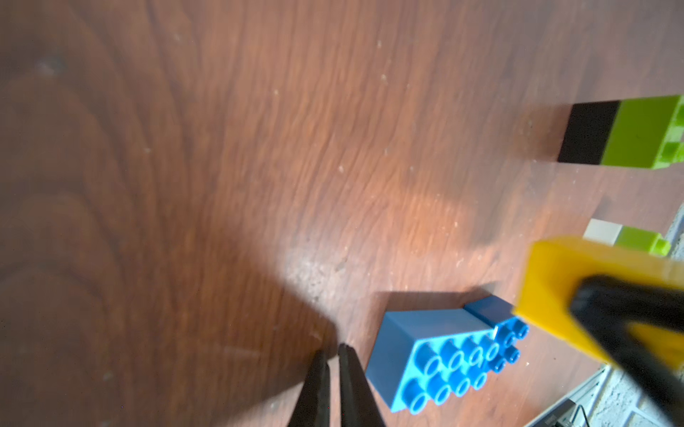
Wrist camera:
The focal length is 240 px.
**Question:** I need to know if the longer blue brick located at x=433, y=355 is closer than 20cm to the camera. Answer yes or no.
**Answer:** Yes.

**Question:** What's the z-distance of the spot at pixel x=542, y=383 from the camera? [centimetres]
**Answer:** 25.8

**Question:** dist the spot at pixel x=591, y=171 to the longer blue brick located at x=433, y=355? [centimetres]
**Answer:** 18.4

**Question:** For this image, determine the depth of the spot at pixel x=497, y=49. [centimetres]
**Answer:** 9.7

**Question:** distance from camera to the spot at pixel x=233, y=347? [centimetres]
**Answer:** 7.6

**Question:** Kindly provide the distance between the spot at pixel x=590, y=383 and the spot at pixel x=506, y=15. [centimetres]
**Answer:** 58.1

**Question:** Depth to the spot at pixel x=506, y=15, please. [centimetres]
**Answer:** 9.4

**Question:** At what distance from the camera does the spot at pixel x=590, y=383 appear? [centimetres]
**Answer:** 40.1

